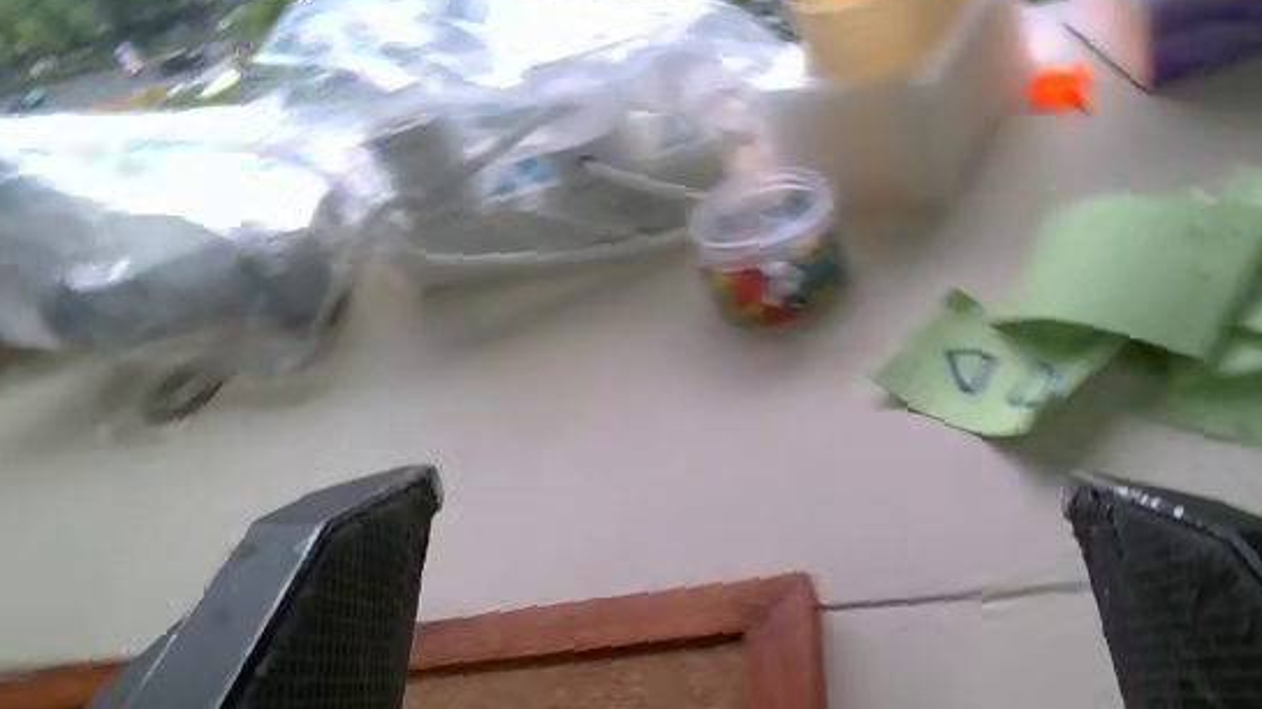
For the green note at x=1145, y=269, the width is 2.5 in.
